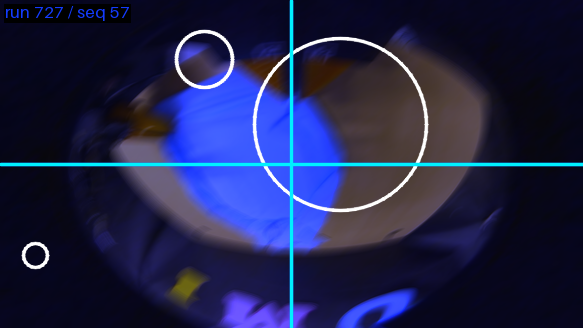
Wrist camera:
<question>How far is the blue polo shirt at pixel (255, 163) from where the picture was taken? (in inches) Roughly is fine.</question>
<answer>Roughly 8 inches</answer>
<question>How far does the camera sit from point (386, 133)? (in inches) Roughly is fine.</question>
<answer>Roughly 6 inches</answer>
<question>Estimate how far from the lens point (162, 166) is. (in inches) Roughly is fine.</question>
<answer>Roughly 9 inches</answer>
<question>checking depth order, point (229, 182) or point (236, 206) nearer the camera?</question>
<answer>Point (229, 182)</answer>
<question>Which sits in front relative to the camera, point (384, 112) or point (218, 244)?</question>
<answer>Point (384, 112)</answer>
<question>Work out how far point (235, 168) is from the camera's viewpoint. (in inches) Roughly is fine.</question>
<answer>Roughly 8 inches</answer>
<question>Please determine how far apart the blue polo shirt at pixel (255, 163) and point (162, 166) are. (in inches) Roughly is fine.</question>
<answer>Roughly 9 inches</answer>
